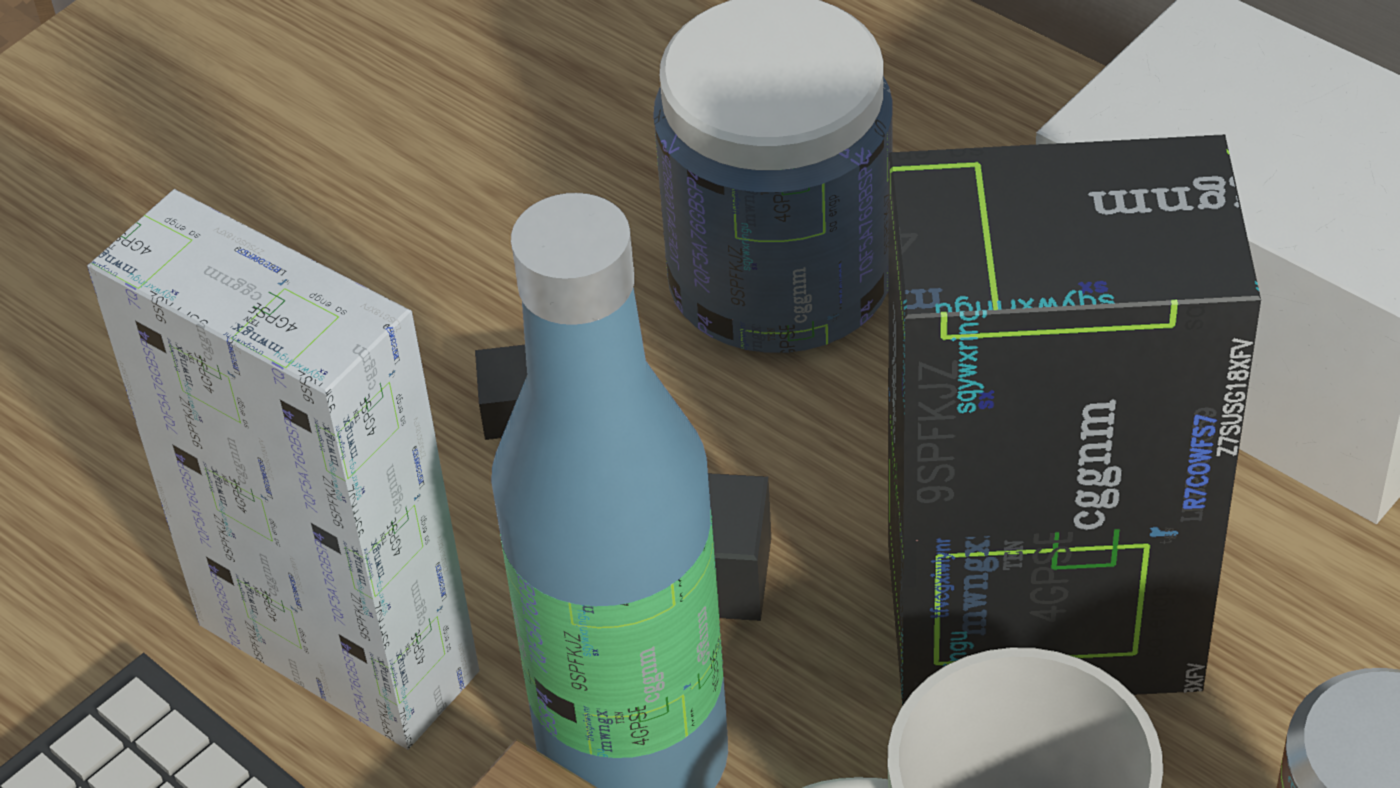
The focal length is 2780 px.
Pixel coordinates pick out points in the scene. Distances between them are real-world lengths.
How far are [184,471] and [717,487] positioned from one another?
172 mm

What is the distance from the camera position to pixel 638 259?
1.017 metres

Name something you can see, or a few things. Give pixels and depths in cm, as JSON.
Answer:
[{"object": "bottle", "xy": [606, 521], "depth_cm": 74.8}, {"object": "box", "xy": [292, 461], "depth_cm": 79.1}]

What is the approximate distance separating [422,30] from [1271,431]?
384mm

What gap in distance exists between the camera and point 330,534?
0.808m

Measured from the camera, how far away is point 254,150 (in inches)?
41.95

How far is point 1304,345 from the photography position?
887 millimetres

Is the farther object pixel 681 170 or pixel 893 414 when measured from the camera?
pixel 681 170

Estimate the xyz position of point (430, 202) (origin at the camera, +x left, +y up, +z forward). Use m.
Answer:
(0.101, 0.072, 1.042)

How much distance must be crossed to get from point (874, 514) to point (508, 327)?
0.156m

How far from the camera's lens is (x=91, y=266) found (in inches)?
30.98

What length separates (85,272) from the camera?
1027mm

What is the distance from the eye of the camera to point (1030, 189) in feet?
2.537

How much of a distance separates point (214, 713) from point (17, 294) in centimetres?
22.1

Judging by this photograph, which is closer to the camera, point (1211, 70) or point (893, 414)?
point (893, 414)

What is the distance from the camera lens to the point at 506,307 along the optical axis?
1005 millimetres

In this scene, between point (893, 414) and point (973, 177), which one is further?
point (893, 414)

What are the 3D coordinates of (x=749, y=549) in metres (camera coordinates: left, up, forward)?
(-0.016, -0.049, 0.883)
